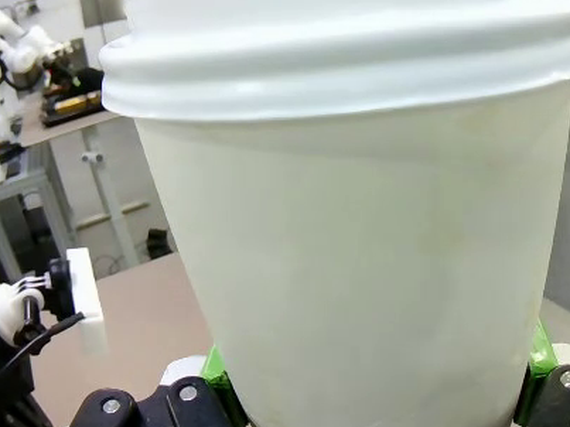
(1) the depth at the surface at (556,41)? Roughly is fine.
Solution: Around 55 millimeters.
(2) How far is the surface at (139,321) from where the picture was taken? Roughly is fine.
Solution: It's 800 millimeters away.
(3) From this vantage point, how far off is the surface at (133,364)? Roughly is fine.
Solution: Somewhere near 714 millimeters.
(4) Please compute the straight-line distance between the surface at (526,150) and the surface at (556,41). Roughly is fine.
Solution: 15 millimeters or so.
